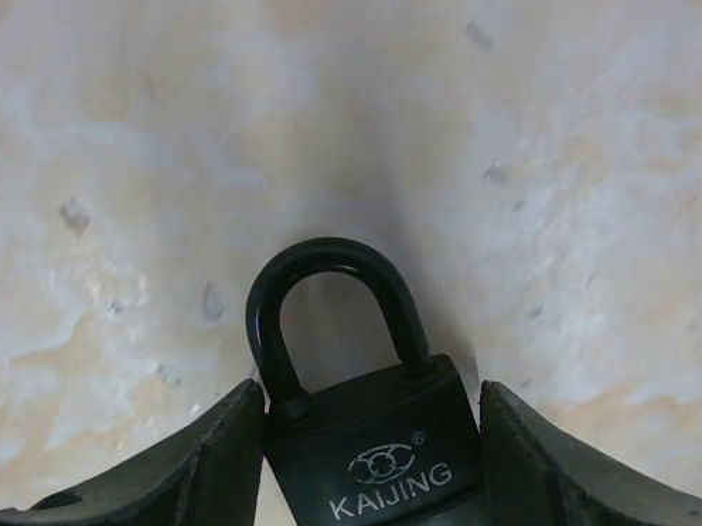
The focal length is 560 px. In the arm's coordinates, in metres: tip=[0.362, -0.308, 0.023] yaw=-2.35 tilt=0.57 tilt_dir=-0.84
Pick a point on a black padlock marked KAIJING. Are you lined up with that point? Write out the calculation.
Black padlock marked KAIJING: at (375, 453)
Spot straight below the gripper: (375, 397)
Offset right in the image: about -0.001 m
Offset up in the image: about -0.005 m
Image right, in the arm's axes = (cos(yaw), sin(yaw)) = (cos(-2.35), sin(-2.35)) = (-0.703, -0.711)
Image up, in the arm's axes = (-sin(yaw), cos(yaw)) = (0.711, -0.703)
Move = offset right * image right + offset up * image up = -0.001 * (-0.703, -0.711) + (-0.005) * (0.711, -0.703) = (-0.003, 0.004) m
New position = tip + move = (0.362, -0.308) + (-0.003, 0.004) = (0.359, -0.304) m
Distance to move = sqrt((-0.003)^2 + 0.004^2) = 0.005 m
Lined up (within 0.02 m)? 0.005 < 0.02, so yes
